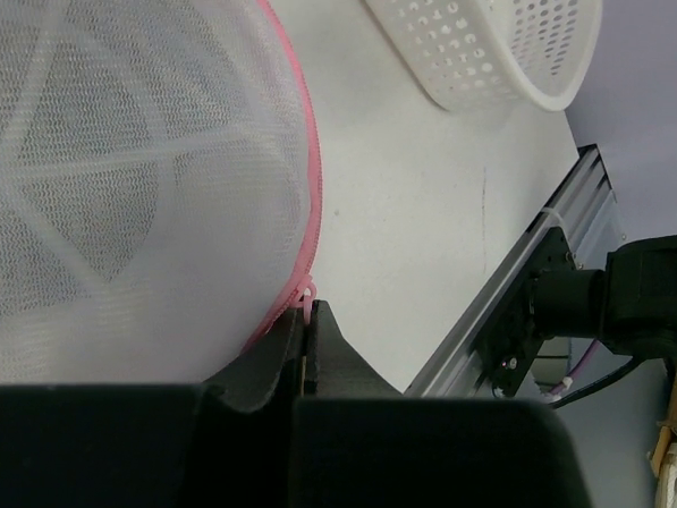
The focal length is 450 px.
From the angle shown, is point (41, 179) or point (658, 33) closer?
point (41, 179)

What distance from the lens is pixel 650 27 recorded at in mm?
494

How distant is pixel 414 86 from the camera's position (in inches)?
14.06

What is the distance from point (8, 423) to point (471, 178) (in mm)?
404

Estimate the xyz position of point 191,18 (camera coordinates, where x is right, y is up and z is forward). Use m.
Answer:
(-0.039, 0.062, 0.116)

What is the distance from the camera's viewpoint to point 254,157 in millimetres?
121

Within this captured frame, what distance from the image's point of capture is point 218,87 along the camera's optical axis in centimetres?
11.9

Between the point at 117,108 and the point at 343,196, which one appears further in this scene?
the point at 343,196

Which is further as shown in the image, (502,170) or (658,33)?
(658,33)

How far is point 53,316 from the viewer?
0.119 meters

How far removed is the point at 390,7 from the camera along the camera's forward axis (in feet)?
1.016

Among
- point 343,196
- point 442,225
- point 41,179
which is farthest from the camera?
point 442,225

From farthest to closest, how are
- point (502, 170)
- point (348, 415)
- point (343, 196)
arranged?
point (502, 170)
point (343, 196)
point (348, 415)

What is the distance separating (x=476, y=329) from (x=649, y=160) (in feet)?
1.258

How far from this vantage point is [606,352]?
1.840ft

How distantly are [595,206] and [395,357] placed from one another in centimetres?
41.9

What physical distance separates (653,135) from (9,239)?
664 millimetres

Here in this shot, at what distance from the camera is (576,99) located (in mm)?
582

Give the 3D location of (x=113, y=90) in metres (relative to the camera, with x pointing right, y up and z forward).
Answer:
(-0.059, 0.043, 0.113)

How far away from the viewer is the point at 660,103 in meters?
0.529

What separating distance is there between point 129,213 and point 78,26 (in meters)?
0.048

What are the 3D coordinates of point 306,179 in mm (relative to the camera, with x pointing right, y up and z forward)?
(-9, 21, 127)

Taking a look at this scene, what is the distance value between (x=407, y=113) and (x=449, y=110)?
0.190 feet
